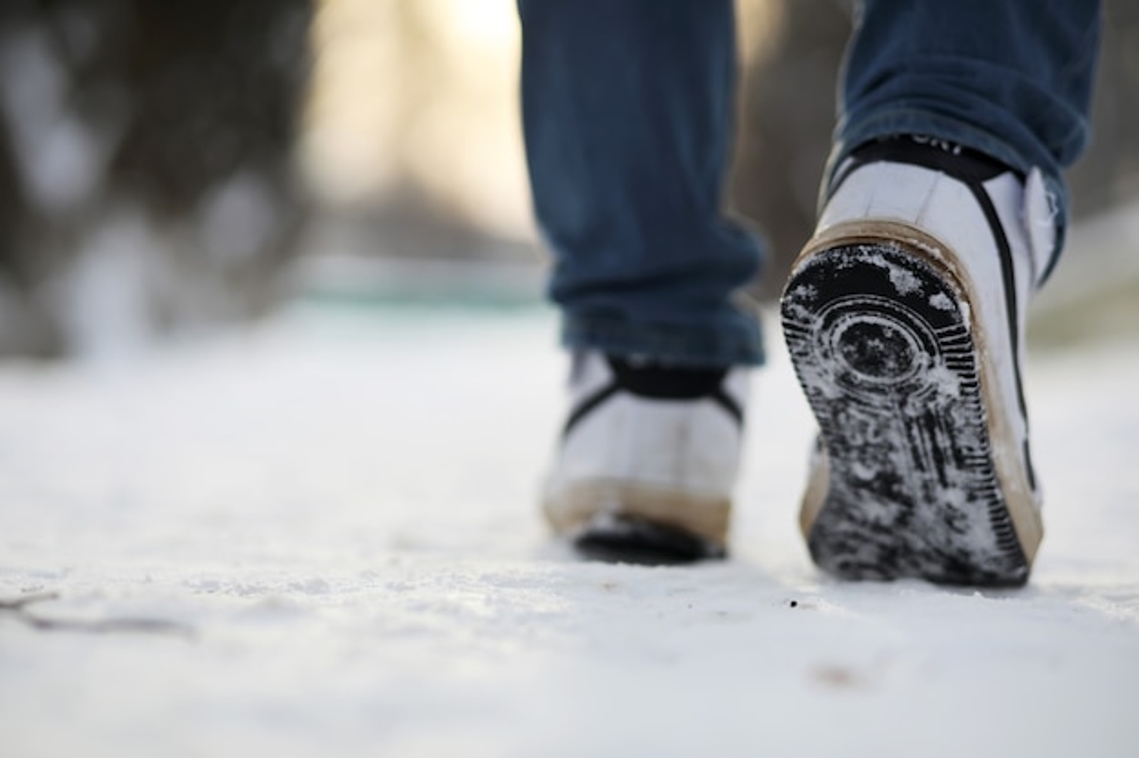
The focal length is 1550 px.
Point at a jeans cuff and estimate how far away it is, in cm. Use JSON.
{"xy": [950, 135], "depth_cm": 74.0}
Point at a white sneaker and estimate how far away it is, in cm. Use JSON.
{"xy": [921, 366], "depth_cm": 70.4}
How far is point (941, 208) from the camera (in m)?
0.72
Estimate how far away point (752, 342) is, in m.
0.92
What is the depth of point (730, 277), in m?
0.93
